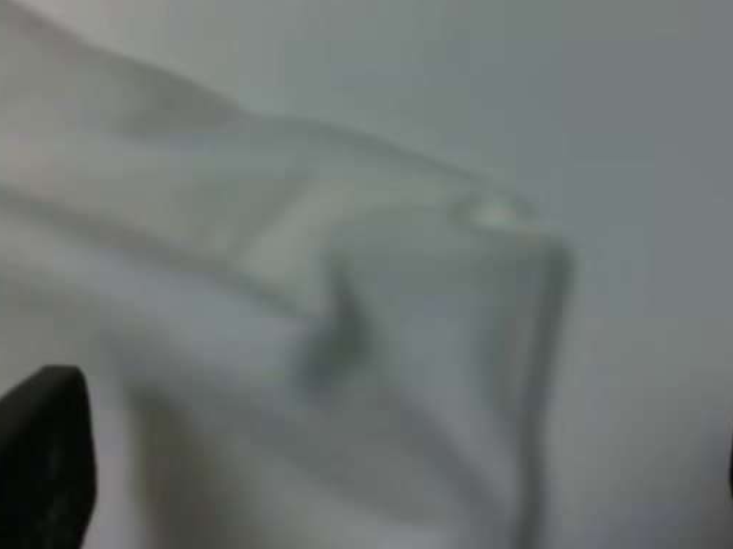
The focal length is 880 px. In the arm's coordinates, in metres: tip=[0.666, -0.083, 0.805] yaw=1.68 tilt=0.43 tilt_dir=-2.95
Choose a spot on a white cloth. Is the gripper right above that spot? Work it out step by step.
White cloth: pixel (308, 317)
Spot straight below the gripper: (393, 355)
Gap right in the image ≈ -0.018 m
Gap up in the image ≈ 0.008 m
Image right, in the arm's axes = (cos(yaw), sin(yaw)) = (cos(1.68), sin(1.68)) = (-0.109, 0.994)
Image up, in the arm's axes = (-sin(yaw), cos(yaw)) = (-0.994, -0.109)
Move = gap right × image right + gap up × image up = -0.018 × (-0.109, 0.994) + 0.008 × (-0.994, -0.109) = (-0.006, -0.019) m
Target = tip + move = (0.666, -0.083) + (-0.006, -0.019) = (0.660, -0.102) m
Length of the move = √((-0.006)² + (-0.019)²) = 0.01992 m
Lined up (within 0.02 m)? 0.01992 < 0.02, so yes
